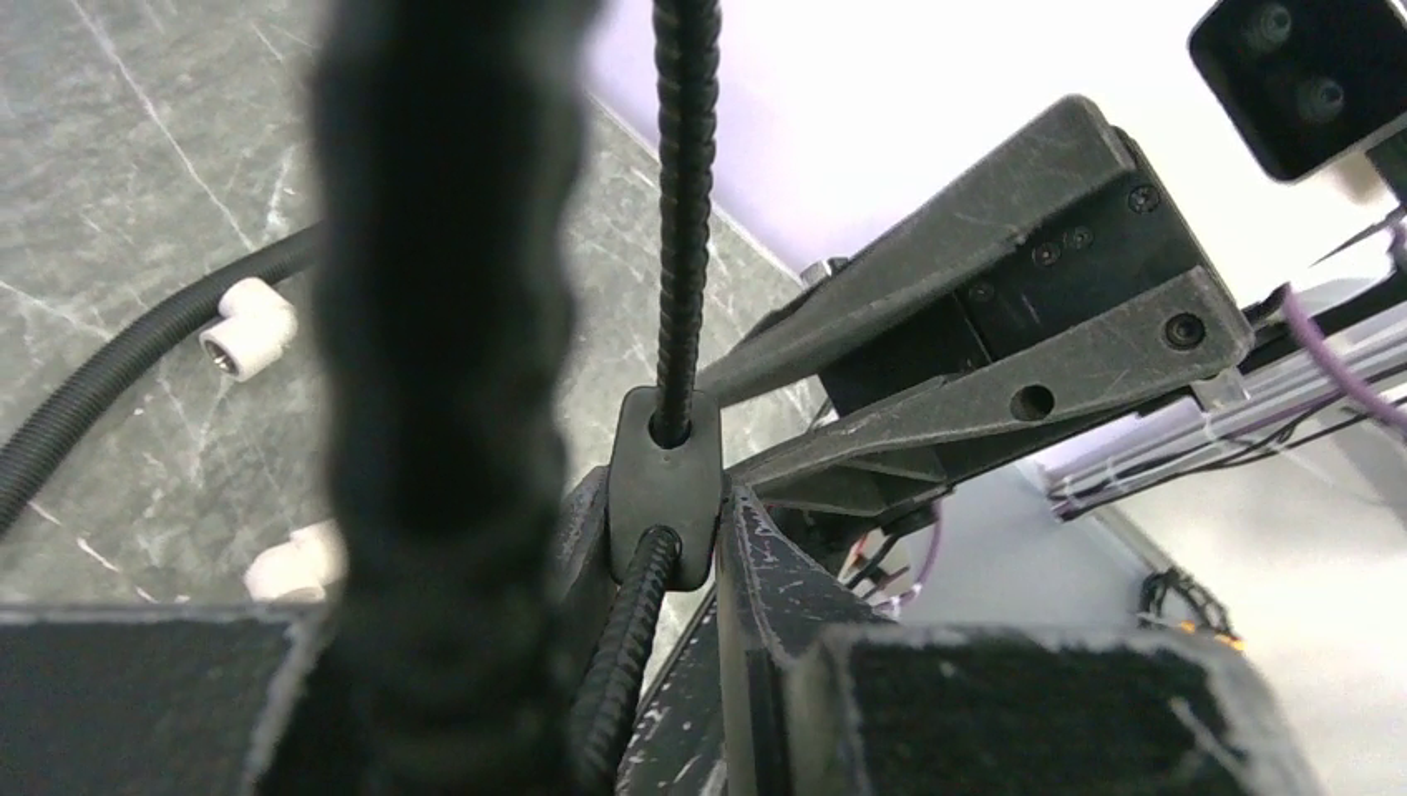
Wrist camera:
The span of the white fitting at pixel (246, 340) from edge to edge is 5.8 cm.
Going straight from the black hose at pixel (70, 410) to the white fitting at pixel (246, 340) covers 9.4 cm.
In this image, the depth of the white fitting at pixel (246, 340) is roughly 44.7 cm.
